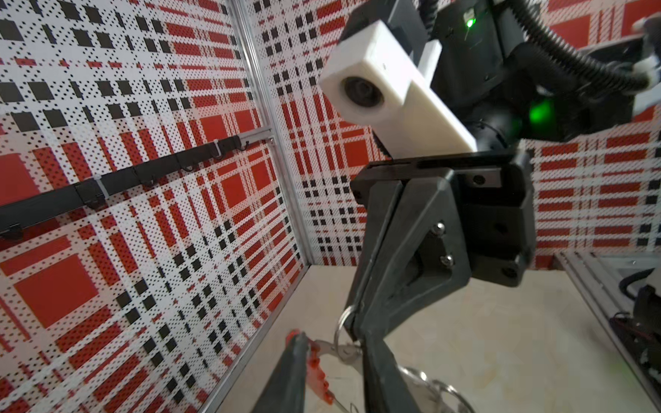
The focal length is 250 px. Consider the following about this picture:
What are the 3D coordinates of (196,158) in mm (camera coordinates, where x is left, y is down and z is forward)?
(275, -92, 523)

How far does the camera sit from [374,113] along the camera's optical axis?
12.0cm

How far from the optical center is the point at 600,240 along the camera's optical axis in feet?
1.998

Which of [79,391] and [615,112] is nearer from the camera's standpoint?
[615,112]

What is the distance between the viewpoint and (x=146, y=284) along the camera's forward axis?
1.556 ft

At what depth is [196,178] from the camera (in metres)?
0.568

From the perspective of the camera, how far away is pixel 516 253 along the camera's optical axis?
0.133 m

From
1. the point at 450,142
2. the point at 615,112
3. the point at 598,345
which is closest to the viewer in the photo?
the point at 450,142

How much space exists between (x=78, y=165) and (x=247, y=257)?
40.5 centimetres

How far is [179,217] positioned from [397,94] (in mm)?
551

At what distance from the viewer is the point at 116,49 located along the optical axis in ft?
1.419

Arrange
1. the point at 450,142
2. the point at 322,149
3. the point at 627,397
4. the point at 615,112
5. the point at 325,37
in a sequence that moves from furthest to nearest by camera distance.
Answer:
the point at 322,149
the point at 325,37
the point at 627,397
the point at 615,112
the point at 450,142

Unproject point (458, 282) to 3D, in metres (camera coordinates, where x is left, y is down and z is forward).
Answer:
(-0.073, 0.040, 0.143)

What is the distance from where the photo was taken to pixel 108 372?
0.420m

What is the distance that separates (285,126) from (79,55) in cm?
46.9

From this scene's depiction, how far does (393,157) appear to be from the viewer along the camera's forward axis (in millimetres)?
173

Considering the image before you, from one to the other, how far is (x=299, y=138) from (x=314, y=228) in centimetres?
30.0

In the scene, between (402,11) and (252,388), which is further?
(252,388)

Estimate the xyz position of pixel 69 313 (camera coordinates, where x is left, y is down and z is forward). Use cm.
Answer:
(38.2, 14.6, 37.7)

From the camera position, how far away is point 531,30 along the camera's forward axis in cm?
15.6

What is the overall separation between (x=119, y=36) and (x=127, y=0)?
0.228 ft

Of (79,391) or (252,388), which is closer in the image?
(79,391)

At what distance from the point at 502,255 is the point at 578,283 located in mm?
641
